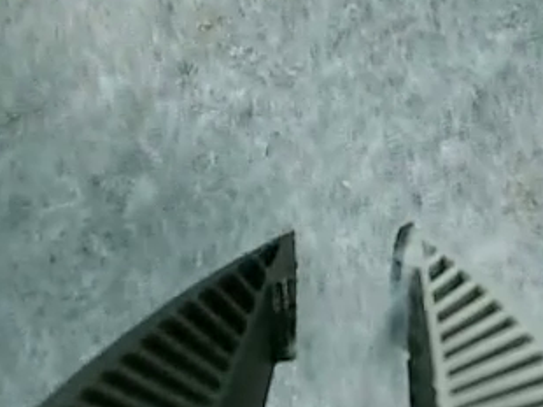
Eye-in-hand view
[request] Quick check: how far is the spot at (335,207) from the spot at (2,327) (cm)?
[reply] 11.0 cm
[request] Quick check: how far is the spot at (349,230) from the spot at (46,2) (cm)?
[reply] 11.3 cm
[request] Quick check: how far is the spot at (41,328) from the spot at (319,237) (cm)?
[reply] 9.1 cm
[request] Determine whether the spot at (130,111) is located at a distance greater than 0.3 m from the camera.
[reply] no
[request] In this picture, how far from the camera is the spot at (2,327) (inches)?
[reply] 9.7 in
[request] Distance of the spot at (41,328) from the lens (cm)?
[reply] 24.1 cm
